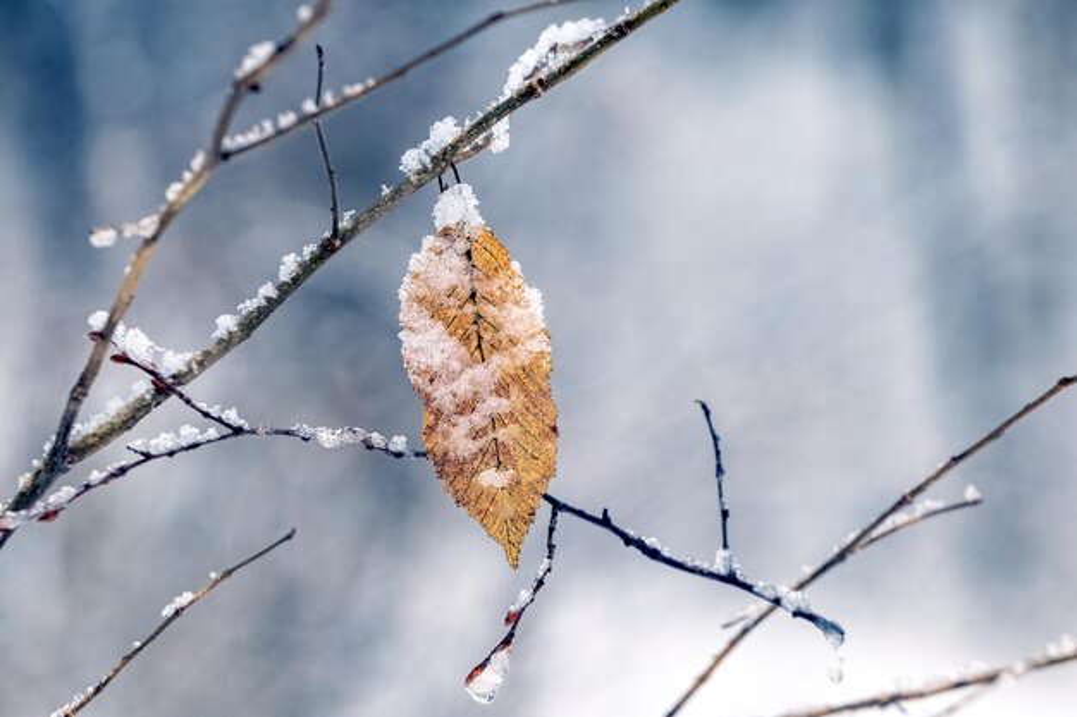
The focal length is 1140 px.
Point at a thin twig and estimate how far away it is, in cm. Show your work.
Pixel: (707, 573)
Edge pixels: (542, 497), (842, 628)
Apparent span = √((842 − 542)² + (628 − 497)²) = 327 px
Physical span ≈ 5.6 cm
Depth = focal length × physical span / apparent span = 1140 × 5.6 / 327 = 19.5 cm
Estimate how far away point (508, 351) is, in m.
0.21
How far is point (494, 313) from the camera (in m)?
0.21
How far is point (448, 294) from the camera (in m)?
0.22
